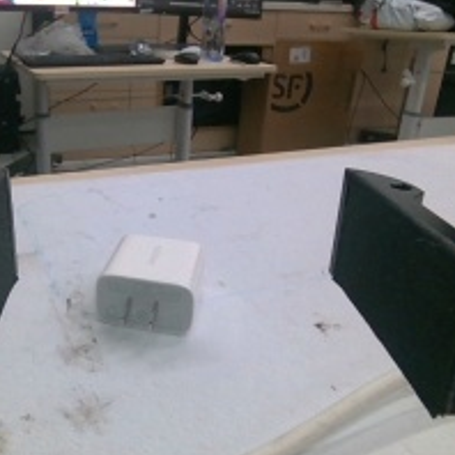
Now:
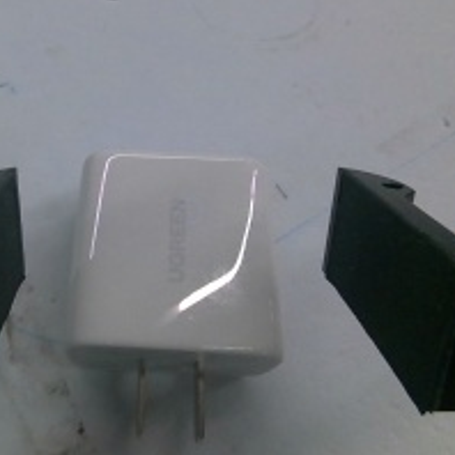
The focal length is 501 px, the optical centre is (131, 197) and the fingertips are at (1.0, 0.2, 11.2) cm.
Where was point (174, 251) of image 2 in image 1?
[152, 258]
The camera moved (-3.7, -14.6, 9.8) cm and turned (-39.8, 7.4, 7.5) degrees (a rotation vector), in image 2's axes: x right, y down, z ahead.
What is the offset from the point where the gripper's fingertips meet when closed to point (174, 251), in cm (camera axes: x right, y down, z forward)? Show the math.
In image 1: (152, 258)
Lens distortion: small
With the camera's turn undone = (152, 258) rotated by (39.8, -7.4, -7.5) degrees = (65, -126)
Parallax in y = -126 - 251 = -377 px
Pixels from centre = -126 - 197 = -323 px
Depth = (focal length * move down - pixels from centre * move ahead) / parallax = (501 * (-14.6) - (-323) * 9.8) / (-377) = (-7314.6 - (-3165.4)) / (-377) = -4149.2 / (-377) = 11.0 cm
Right of the camera = (x - centre x) * depth / focal length = (174 - 131) * 11.0 / 501 = 0.9 cm
Down from the camera = (y - centre y) * depth / focal length = (251 - 197) * 11.0 / 501 = 1.2 cm
From the fingertips = (right, down, depth) - fingertips = (0.9, 1.2, 11.0) - (1.0, 0.2, 11.2) = (-0.1, 1.0, -0.2) cm
Between the fingers? yes
